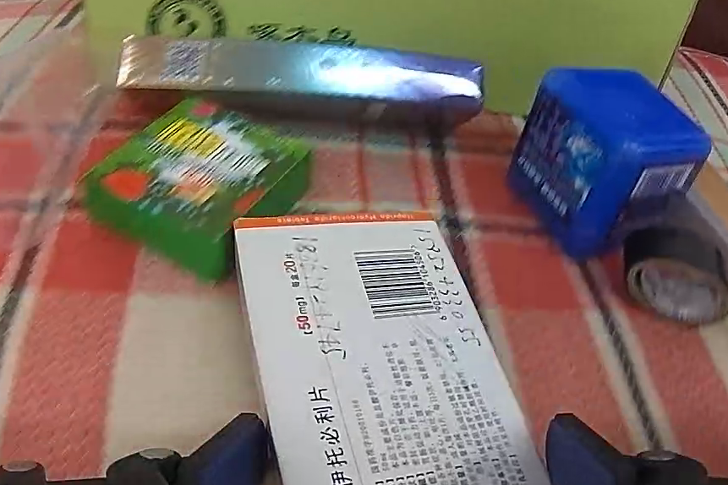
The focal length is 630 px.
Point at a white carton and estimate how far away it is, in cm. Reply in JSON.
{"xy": [411, 469], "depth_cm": 13.7}
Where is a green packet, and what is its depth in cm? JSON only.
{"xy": [204, 167], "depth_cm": 20.2}
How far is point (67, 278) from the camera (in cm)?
18.3
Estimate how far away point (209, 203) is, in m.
0.19
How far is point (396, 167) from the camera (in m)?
0.25
